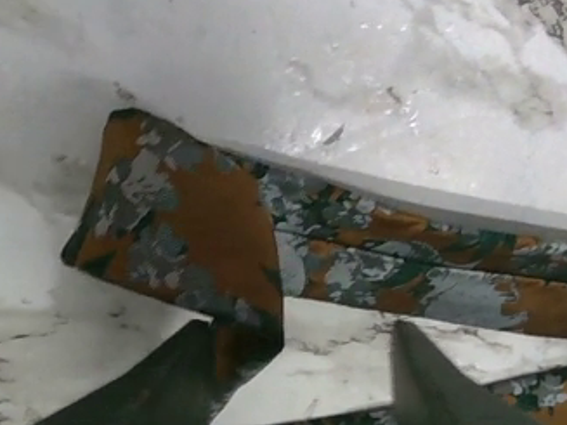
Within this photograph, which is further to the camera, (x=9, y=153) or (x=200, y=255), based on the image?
(x=9, y=153)

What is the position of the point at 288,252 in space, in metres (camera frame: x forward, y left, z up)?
(0.194, -0.002, -0.011)

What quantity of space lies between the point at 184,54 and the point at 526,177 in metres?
0.113

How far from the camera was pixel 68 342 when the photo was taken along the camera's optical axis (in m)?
0.196

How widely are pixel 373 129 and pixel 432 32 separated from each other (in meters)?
0.030

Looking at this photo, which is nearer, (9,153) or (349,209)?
(9,153)

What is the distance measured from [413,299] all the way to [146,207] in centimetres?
10.8

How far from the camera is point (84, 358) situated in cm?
20.0

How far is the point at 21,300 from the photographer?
185 mm

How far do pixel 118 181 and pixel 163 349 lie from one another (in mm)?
36

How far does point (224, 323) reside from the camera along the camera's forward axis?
140 millimetres

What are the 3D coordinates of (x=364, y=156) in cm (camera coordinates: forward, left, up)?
(19.1, -2.3, 1.5)

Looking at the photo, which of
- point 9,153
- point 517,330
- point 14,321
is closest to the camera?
point 9,153

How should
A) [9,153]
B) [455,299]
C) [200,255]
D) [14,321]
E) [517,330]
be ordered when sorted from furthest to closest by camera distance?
[517,330]
[455,299]
[14,321]
[9,153]
[200,255]

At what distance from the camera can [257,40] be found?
0.546 feet

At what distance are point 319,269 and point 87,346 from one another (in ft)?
0.232

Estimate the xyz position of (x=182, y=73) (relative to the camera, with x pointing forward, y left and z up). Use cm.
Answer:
(16.6, 2.4, 3.3)

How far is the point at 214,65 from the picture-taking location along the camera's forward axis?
6.56 inches

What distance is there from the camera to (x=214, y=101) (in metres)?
0.172

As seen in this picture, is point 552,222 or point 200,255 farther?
point 552,222

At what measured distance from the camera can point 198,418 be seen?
4.77 inches

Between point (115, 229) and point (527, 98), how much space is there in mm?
126

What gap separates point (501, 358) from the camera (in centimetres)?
25.4
